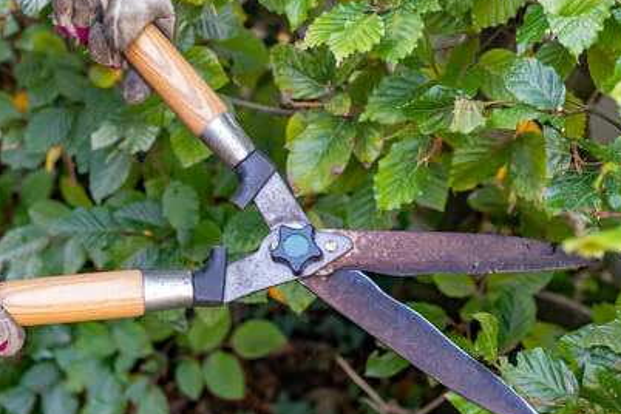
how far is it the metal blade at (448, 252) to the grey work glove at (121, 10)
[1] 0.3 m [2] 0.2 m [3] 0.6 m [4] 0.1 m
[1] 0.3 m
In this picture, how far from the camera is the grey work glove at (121, 10)?
[1] 1.3 m [2] 2.8 m
[1] 1.3 m
How far back from the lens is the metal blade at (448, 252)?
[1] 2.0 m [2] 1.3 m [3] 0.5 m [4] 0.8 m
[2] 1.3 m
